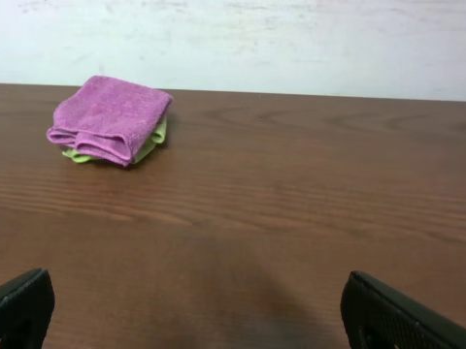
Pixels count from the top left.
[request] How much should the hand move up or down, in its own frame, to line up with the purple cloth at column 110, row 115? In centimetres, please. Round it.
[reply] 4 cm down
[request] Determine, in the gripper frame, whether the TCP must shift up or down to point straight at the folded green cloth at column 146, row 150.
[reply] Down
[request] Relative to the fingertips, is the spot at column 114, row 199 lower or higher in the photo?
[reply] Higher
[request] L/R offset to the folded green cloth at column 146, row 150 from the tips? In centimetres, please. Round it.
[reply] 6 cm left
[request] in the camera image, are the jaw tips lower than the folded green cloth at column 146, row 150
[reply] Yes
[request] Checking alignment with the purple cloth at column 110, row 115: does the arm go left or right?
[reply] Left
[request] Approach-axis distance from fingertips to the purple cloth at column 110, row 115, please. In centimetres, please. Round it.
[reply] Around 32 cm
